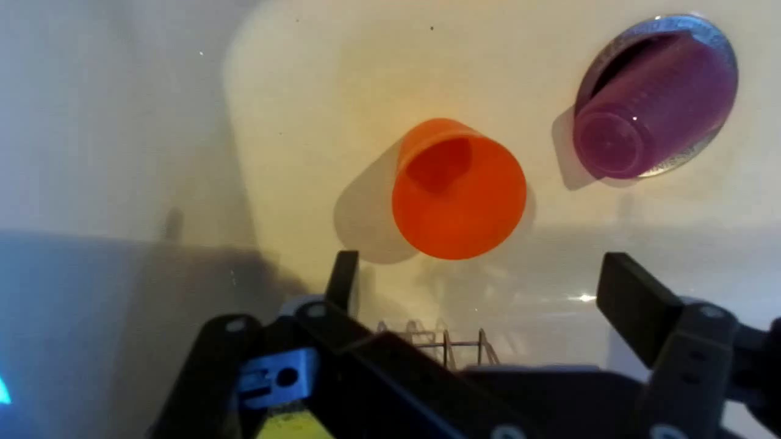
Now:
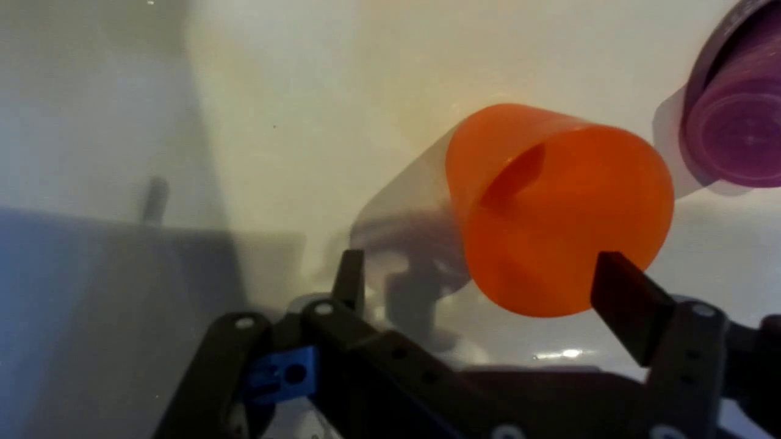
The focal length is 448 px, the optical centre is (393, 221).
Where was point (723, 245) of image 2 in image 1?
[620, 226]
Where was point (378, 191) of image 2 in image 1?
[352, 181]
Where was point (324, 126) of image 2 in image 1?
[312, 134]
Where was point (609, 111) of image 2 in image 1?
[518, 124]
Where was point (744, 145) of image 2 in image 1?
[606, 148]
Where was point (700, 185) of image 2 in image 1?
[594, 179]
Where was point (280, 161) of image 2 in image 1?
[281, 159]
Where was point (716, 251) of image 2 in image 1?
[614, 231]
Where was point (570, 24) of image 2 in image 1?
[482, 63]
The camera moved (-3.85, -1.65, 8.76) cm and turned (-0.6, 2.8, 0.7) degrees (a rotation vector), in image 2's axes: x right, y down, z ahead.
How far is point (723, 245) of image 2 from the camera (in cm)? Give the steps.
Same point in image 1: (620, 226)
Lens distortion: small
Corrected for the turn = (620, 226) rotated by (0.6, -2.8, -0.7) degrees = (593, 219)
Shift in x = 593 - 723 = -130 px
Pixels from centre = 593 - 393 = 200 px
Depth = (focal length × move right - pixels from centre × move ahead) / shift = (448 × (-3.85) - 200 × 8.76) / (-130) = (-1724.8 - 1752) / (-130) = -3476.8 / (-130) = 26.7 cm
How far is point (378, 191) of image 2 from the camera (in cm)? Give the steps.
Same point in image 1: (352, 181)
Lens distortion: small
Corrected for the turn = (352, 181) rotated by (0.6, -2.8, -0.7) degrees = (329, 177)
Shift in x = 329 - 378 = -49 px
Pixels from centre = 329 - 393 = -64 px
Depth = (focal length × move right - pixels from centre × move ahead) / shift = (448 × (-3.85) - (-64) × 8.76) / (-49) = (-1724.8 - (-560.64)) / (-49) = -1164.16 / (-49) = 23.8 cm
